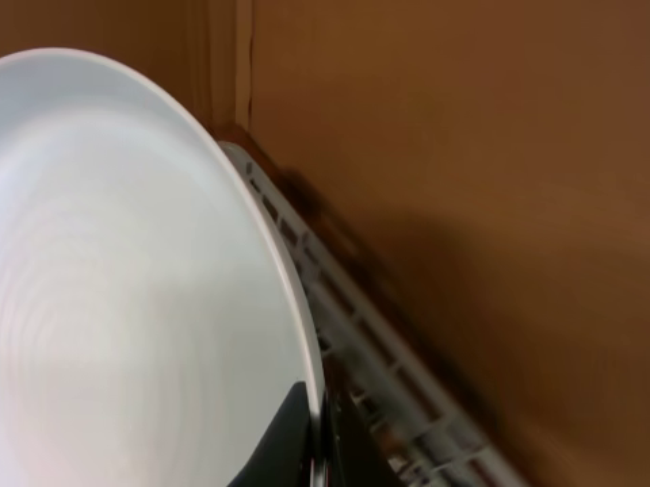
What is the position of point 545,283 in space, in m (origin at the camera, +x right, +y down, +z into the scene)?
(0.129, 0.023, 0.260)

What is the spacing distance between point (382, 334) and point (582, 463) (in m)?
0.16

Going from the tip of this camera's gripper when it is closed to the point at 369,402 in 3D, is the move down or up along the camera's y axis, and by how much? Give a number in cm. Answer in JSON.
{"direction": "down", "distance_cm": 9.8}

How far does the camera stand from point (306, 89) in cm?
42.0

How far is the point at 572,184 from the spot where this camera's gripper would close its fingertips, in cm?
19.9

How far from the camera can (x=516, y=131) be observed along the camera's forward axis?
251 millimetres

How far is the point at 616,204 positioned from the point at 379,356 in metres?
0.21

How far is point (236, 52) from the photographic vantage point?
1.650ft

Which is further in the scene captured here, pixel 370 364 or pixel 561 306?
pixel 370 364

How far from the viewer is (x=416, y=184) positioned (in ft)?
1.10

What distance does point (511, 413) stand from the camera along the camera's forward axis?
322mm

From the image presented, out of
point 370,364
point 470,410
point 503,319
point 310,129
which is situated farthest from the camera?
point 310,129

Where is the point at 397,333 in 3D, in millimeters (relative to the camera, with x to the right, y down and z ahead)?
(59, 74, 362)

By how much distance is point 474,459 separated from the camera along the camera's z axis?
0.32 m

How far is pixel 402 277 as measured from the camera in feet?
1.24

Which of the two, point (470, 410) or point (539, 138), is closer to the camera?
point (539, 138)

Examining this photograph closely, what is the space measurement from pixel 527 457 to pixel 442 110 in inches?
10.12

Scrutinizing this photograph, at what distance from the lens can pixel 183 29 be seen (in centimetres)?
45.2

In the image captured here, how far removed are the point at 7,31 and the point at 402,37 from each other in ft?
1.05

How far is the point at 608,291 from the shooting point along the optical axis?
9.04 inches

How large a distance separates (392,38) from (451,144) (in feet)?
0.29

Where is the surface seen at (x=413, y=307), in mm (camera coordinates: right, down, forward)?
(76, 55, 377)

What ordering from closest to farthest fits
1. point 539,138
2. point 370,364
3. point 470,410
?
point 539,138 → point 470,410 → point 370,364

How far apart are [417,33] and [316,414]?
277mm

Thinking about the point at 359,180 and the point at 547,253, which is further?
the point at 359,180

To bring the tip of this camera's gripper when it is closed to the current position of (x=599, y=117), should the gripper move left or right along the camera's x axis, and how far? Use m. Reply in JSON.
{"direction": "right", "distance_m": 0.132}

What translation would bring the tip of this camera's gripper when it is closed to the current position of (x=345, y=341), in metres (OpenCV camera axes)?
(0.020, 0.050, 0.287)
